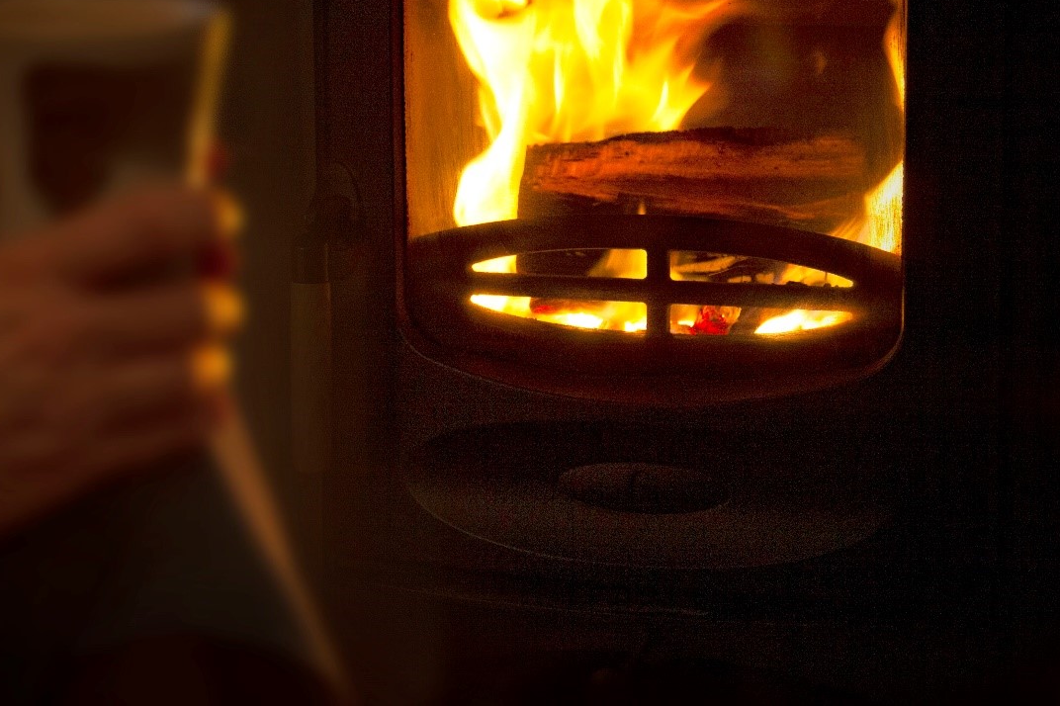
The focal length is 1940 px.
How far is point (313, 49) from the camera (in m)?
1.12
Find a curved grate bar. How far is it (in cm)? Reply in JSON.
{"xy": [659, 285], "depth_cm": 109.5}
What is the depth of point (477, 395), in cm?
112.8
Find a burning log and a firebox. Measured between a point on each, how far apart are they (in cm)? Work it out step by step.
Burning log: at (701, 177), depth ≈ 110.8 cm
Firebox: at (652, 124), depth ≈ 112.6 cm
Difference in the image plane ≈ 4.1 cm
Depth difference = 112.6 - 110.8 = 1.8 cm
Total distance = √(difference in the image plane² + depth difference²) = √(4.1² + 1.8²) = 4.5 cm
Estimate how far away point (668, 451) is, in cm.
111.5
